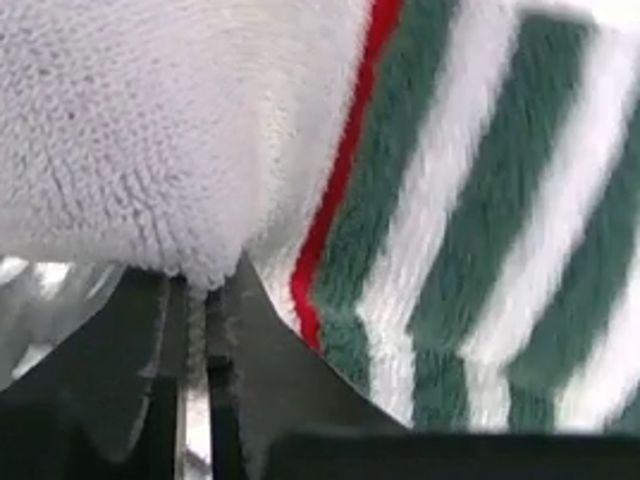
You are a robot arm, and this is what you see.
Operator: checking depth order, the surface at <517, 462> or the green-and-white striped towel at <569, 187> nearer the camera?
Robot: The surface at <517, 462> is in front.
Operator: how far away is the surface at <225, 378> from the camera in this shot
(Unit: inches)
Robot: 3.6 in.
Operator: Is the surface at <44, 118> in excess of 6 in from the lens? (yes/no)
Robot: No
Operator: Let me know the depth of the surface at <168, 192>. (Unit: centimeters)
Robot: The depth is 12.2 cm.
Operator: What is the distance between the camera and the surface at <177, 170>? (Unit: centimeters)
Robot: Looks like 12.2 cm.
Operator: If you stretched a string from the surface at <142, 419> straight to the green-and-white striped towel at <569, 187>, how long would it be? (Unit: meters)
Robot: The distance is about 0.088 m.
